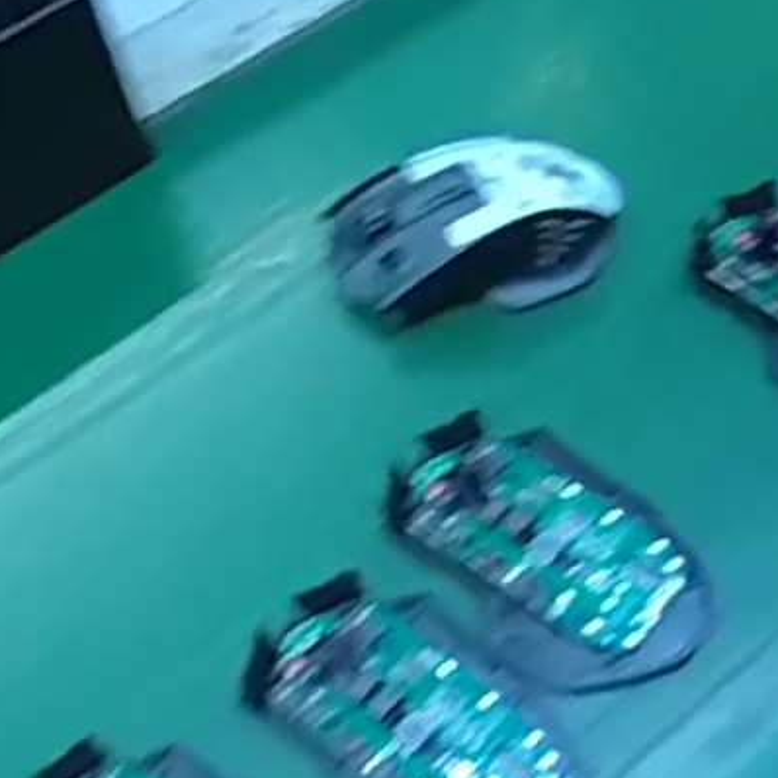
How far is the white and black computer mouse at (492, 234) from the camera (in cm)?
51.1
